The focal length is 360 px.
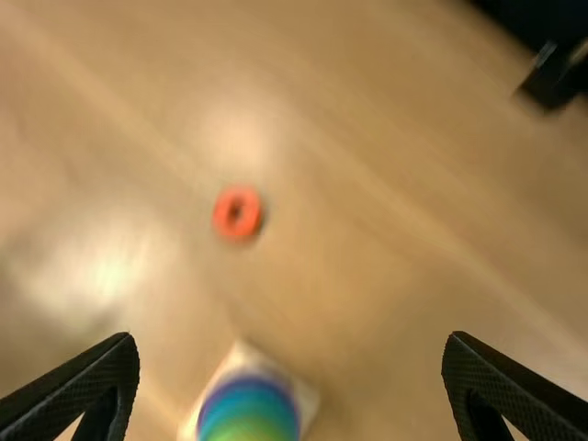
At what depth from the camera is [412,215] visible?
346 mm

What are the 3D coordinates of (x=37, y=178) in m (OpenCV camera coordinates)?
(-0.228, -0.040, 0.321)

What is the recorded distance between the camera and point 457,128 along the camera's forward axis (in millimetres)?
369

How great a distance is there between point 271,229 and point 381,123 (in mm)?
157

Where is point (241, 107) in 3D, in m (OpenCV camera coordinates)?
(-0.047, -0.113, 0.353)

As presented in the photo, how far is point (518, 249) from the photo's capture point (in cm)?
34.8

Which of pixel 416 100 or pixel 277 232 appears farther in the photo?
pixel 416 100

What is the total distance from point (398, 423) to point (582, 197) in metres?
0.297

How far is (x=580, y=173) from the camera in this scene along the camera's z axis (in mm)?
371

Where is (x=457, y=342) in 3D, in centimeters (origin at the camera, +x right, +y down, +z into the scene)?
(4.1, 2.9, 8.7)

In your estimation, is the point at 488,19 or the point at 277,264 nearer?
the point at 277,264

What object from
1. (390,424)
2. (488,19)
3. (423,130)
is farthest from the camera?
(488,19)

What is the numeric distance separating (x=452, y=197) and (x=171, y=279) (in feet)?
0.917

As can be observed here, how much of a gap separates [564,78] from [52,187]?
19.86 inches

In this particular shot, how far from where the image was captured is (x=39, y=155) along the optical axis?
1.068 feet

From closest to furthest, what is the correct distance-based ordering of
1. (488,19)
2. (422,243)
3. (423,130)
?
(422,243) < (423,130) < (488,19)

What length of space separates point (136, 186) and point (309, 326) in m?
0.203

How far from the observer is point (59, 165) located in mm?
325

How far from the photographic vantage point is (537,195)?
1.187 feet

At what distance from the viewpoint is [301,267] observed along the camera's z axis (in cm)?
32.6

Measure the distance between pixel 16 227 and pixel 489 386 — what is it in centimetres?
36.9

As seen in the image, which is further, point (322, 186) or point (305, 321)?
point (322, 186)

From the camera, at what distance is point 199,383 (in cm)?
29.8
